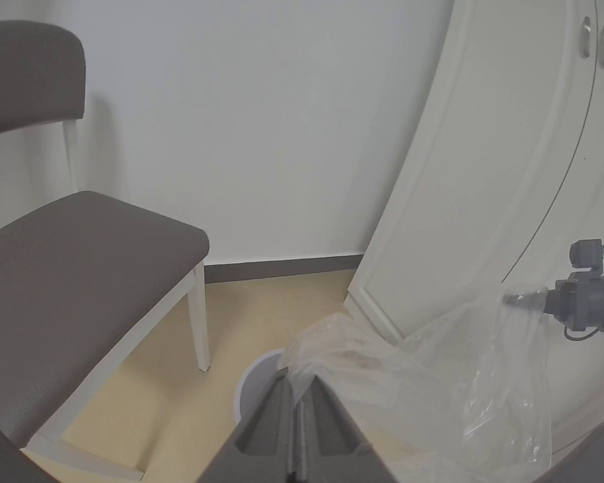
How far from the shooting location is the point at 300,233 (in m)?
0.886

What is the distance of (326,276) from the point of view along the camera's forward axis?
1054mm

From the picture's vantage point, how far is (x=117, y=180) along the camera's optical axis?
49.8cm

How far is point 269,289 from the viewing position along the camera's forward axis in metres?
0.886

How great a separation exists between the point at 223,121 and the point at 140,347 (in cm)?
69.3

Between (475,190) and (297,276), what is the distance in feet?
2.485

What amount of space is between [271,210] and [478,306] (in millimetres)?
675

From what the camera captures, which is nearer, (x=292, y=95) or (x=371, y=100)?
(x=292, y=95)

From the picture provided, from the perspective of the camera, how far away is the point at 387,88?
68.0 cm

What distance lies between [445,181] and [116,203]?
737mm

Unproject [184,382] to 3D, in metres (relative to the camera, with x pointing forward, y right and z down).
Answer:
(0.488, -0.315, 0.377)

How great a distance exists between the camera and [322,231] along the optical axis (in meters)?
0.932

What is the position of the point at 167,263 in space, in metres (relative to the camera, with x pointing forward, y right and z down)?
(0.262, -0.175, 0.027)

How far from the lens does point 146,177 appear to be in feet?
1.756

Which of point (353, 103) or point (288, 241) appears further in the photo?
point (288, 241)

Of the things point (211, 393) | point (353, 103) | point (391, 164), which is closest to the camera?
point (211, 393)

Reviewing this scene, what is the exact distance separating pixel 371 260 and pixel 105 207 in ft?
2.445

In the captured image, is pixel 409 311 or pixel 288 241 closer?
pixel 409 311

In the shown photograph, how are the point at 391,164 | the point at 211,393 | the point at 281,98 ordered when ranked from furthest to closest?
the point at 391,164, the point at 281,98, the point at 211,393

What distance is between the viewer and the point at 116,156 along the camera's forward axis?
1.529 ft

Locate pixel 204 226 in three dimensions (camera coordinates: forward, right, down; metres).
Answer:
(0.694, -0.319, -0.052)

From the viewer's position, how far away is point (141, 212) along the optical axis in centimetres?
34.0

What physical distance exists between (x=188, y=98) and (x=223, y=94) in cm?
9.2
